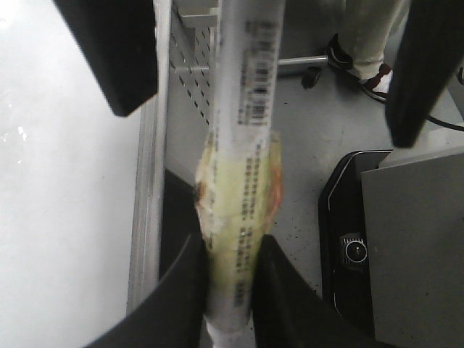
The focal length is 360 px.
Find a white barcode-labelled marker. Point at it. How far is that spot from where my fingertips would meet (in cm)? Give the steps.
Where the fingertips would meet: pixel (231, 261), depth: about 11.6 cm
White barcode-labelled marker: pixel (243, 146), depth: about 9.1 cm
Ahead = object depth - fingertip depth = 9.1 - 11.6 = -2.5 cm
Right of the fingertips: about 0.3 cm
Down from the fingertips: about -3.6 cm
Straight-line distance = sqrt(ahead^2 + right^2 + down^2) = sqrt((-2.5)^2 + 0.3^2 + (-3.6)^2) = 4.4 cm
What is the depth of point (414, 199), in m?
0.64
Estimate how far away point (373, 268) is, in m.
0.78
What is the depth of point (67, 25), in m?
0.09
